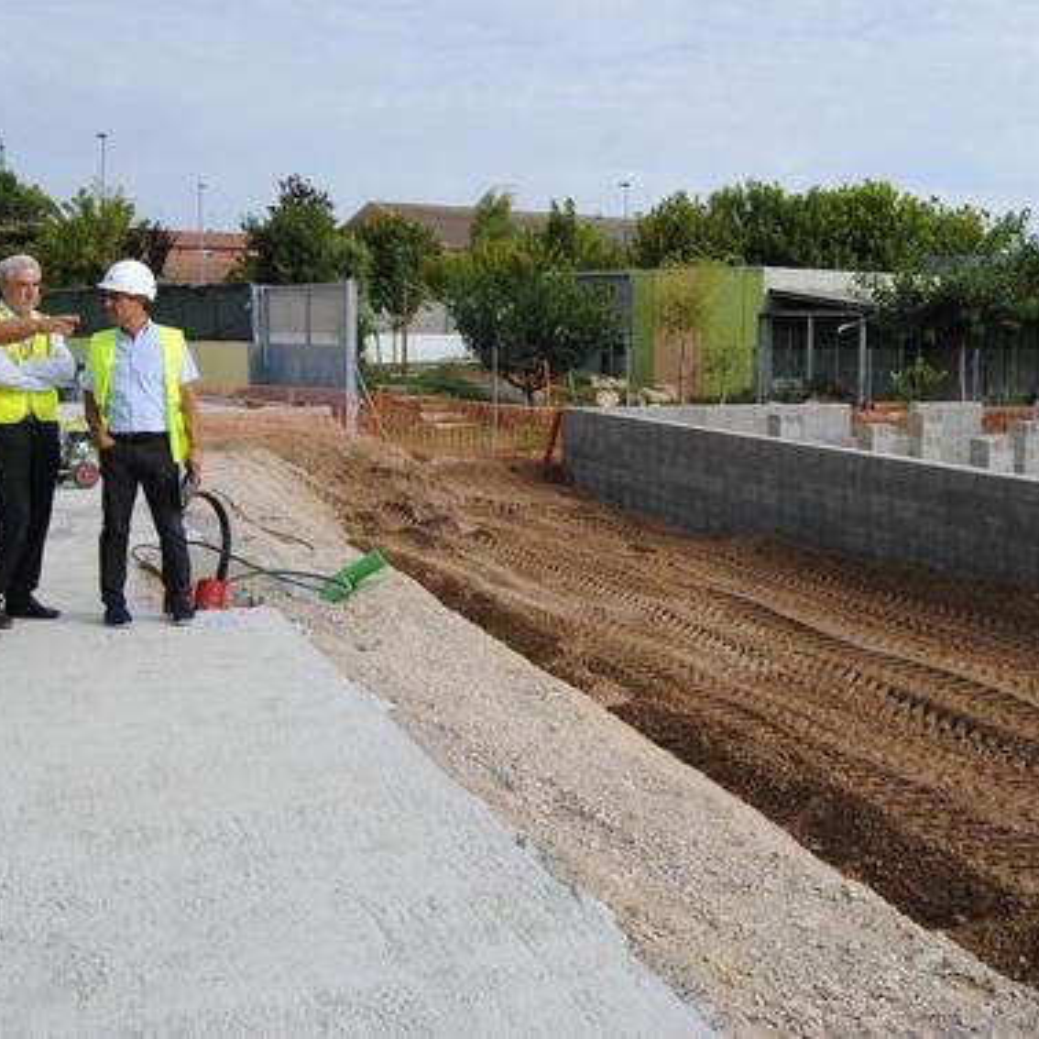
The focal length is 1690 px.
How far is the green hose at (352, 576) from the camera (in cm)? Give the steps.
Edge pixels: (323, 599), (382, 553)
Real span ≈ 42.3 cm
Span in the image = √((382 − 323)² + (599 − 553)²) = 75 px
Depth = focal length × real span ÷ span in the image = 1690 × 42.3 ÷ 75 = 953.2 cm
